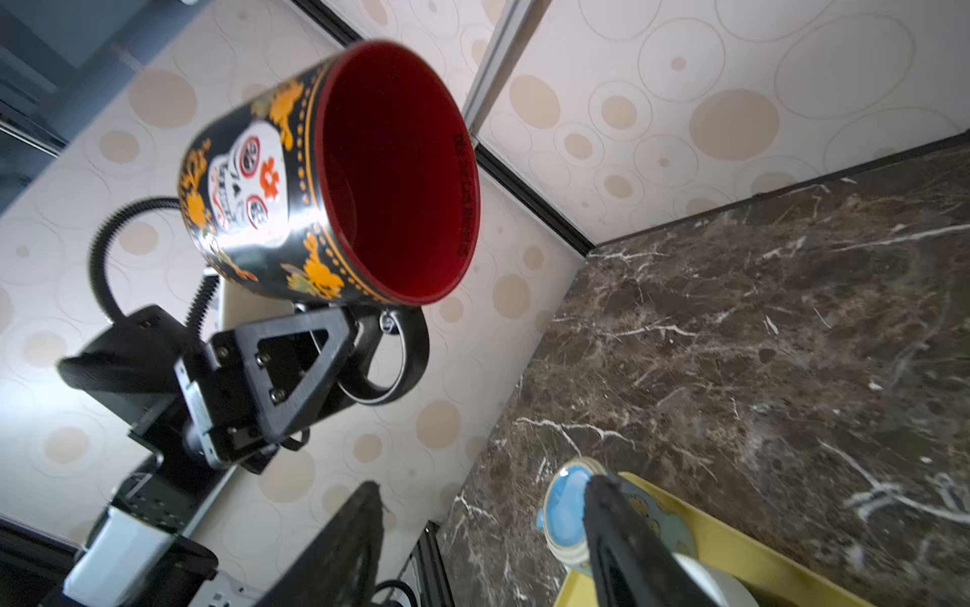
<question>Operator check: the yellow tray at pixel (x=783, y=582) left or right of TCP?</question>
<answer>right</answer>
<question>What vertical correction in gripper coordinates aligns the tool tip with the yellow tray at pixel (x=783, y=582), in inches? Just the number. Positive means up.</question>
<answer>-7.8</answer>
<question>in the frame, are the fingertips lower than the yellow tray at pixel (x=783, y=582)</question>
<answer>no</answer>
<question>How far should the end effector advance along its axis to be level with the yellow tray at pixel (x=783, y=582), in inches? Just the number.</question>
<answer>2.8</answer>
